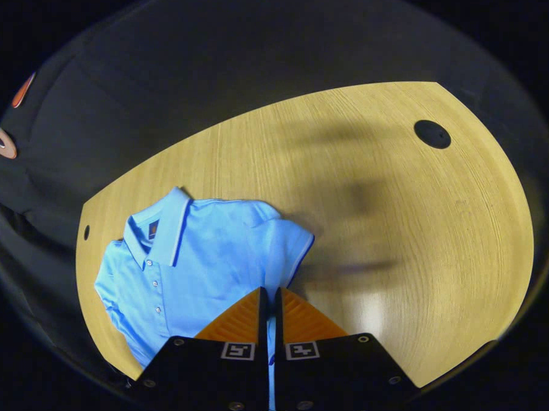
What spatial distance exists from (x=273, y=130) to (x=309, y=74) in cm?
11.6

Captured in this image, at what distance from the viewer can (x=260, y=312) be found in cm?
9.7

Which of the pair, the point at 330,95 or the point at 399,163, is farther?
the point at 330,95

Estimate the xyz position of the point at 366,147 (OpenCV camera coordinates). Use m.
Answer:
(0.110, -0.077, 0.203)

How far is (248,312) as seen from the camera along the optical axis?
0.10 metres

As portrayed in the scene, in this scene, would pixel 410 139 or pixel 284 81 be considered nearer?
pixel 410 139

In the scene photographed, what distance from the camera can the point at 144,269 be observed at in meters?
0.23

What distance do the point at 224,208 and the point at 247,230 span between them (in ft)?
0.15

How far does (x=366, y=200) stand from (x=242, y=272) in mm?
152

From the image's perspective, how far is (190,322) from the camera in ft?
0.59

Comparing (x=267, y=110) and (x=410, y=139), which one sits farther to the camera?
(x=267, y=110)

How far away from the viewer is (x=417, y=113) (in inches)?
7.63

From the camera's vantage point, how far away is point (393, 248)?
15.3 centimetres

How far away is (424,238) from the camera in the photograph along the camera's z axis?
14.3cm

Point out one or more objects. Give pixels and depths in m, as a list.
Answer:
- table (424, 256): 0.137 m

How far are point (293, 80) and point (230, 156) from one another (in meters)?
0.16

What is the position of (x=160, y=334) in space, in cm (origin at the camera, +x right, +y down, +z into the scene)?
(-15.5, 20.4, 17.8)

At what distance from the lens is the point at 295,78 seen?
227 mm
